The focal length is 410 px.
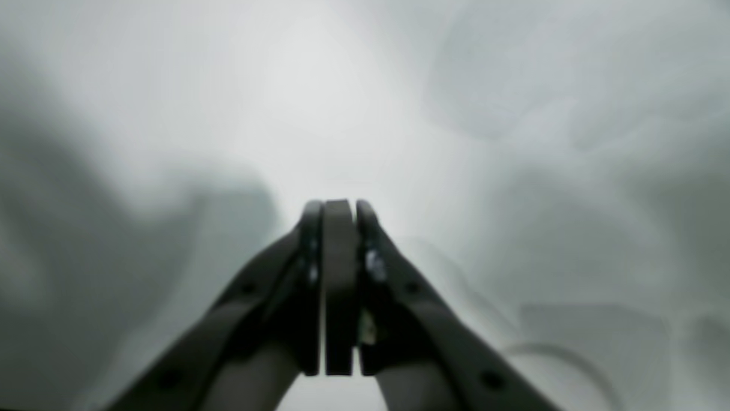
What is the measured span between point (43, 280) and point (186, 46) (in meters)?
0.144

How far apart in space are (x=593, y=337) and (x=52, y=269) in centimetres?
24.8

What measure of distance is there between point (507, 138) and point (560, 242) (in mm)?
41

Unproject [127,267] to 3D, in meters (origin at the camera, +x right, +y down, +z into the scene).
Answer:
(-0.115, 0.030, 0.187)

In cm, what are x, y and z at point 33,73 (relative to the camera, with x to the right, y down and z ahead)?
(-16.2, -6.5, 18.9)

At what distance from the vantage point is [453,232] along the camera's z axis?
154 mm

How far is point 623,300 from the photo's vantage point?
0.479ft

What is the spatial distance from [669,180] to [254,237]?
151 mm

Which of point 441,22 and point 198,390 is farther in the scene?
point 441,22

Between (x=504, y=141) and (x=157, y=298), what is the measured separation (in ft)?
0.545

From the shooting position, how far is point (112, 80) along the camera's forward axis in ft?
0.592

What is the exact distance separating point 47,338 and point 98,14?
0.167 m

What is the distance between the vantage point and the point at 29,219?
0.647 feet

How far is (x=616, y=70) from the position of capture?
0.141m

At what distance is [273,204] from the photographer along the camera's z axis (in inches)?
6.63

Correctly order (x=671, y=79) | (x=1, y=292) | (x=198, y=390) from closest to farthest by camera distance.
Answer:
(x=198, y=390), (x=671, y=79), (x=1, y=292)

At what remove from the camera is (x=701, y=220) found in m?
0.140

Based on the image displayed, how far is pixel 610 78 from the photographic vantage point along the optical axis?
142mm

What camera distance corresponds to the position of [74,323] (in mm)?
198

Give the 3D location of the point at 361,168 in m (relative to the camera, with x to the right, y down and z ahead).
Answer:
(-0.002, -0.014, 0.160)

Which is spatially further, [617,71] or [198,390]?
[617,71]

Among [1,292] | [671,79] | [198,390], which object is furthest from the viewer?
[1,292]
